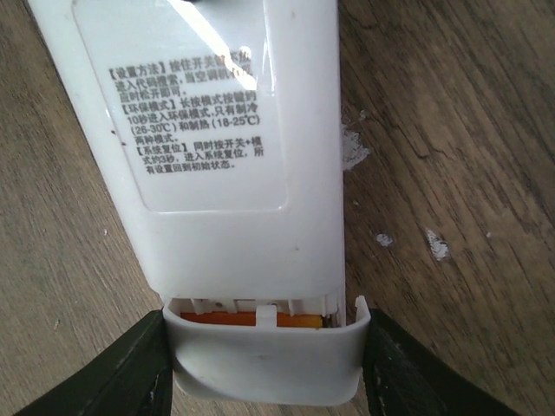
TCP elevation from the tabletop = 2.0 centimetres
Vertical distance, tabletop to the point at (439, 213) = 0.0 centimetres
